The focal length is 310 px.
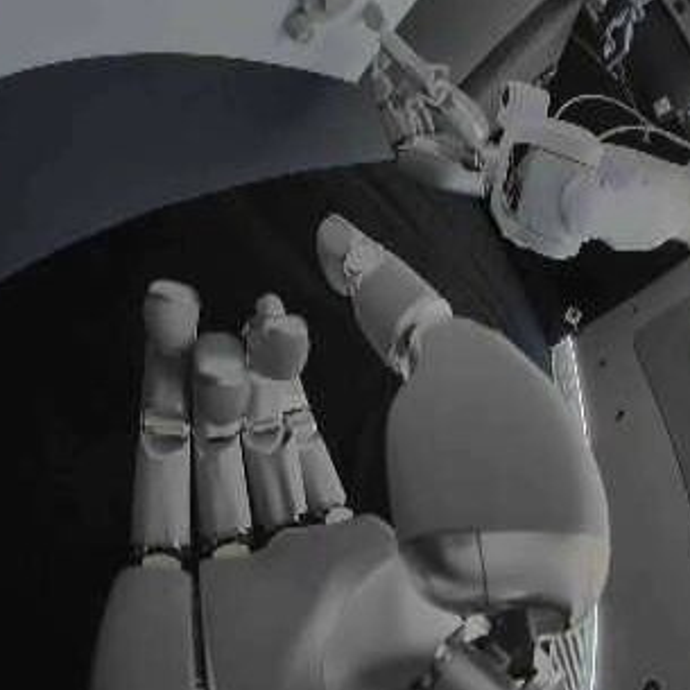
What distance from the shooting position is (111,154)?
0.176m

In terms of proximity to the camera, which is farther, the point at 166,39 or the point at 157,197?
the point at 157,197

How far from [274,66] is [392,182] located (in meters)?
1.763

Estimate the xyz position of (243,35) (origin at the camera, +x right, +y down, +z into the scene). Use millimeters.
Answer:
(-79, -188, 178)

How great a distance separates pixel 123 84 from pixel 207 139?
11.5 cm

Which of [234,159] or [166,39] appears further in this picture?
[234,159]

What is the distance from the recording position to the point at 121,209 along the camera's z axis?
228mm

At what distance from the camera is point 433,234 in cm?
216.0

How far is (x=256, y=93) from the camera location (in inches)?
9.89

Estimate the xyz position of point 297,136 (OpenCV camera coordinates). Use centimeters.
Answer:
(-6.6, -22.9, 37.9)

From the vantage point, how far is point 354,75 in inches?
13.06

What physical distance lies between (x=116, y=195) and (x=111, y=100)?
8.5 cm

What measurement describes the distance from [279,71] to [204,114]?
0.264 feet

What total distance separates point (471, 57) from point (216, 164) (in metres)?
0.595

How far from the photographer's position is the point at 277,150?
36.8 centimetres

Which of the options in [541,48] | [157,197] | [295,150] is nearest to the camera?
[157,197]

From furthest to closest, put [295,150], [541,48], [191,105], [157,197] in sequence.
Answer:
1. [541,48]
2. [295,150]
3. [157,197]
4. [191,105]

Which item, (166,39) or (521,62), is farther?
(521,62)

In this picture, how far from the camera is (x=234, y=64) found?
0.202 metres

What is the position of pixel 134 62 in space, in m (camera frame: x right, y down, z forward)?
(-0.136, -0.145, 0.135)

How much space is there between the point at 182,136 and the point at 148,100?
5.7 centimetres

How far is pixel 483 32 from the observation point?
440 millimetres

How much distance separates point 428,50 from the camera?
399mm
